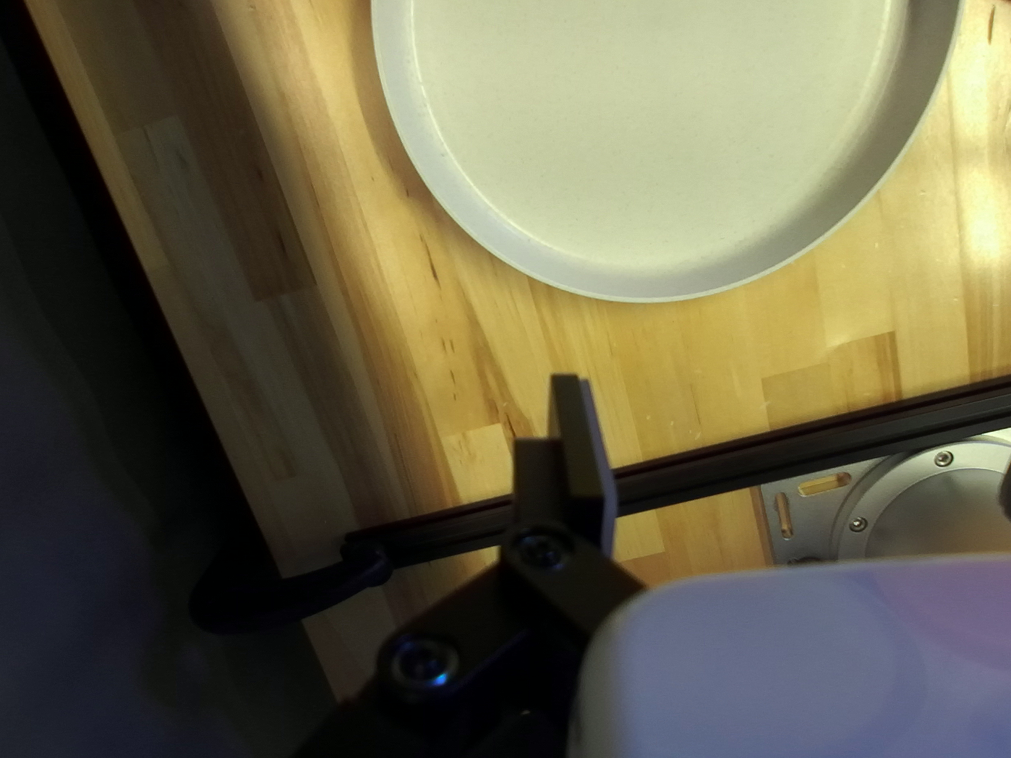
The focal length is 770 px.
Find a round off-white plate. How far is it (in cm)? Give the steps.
Pixel: (651, 139)
Endpoints: (407, 150), (902, 150)
Apparent span = 902 − 407 = 495 px
Real span ≈ 22.4 cm
Depth = focal length × real span ÷ apparent span = 770 × 22.4 ÷ 495 = 34.8 cm
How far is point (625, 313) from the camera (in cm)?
39.6
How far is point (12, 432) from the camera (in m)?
0.417
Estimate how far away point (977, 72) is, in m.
0.349
